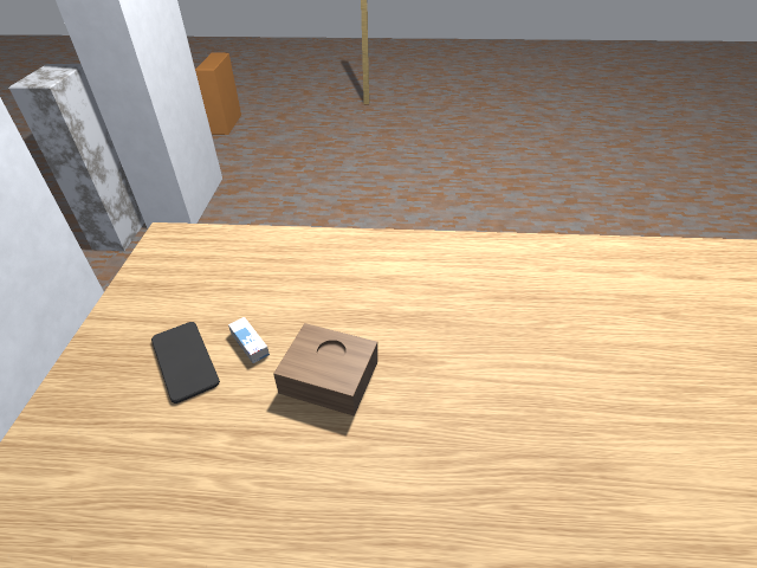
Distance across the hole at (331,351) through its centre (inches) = 1.7
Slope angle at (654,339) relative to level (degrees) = 0
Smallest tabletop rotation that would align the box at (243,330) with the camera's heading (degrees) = 37
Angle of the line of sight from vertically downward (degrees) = 48
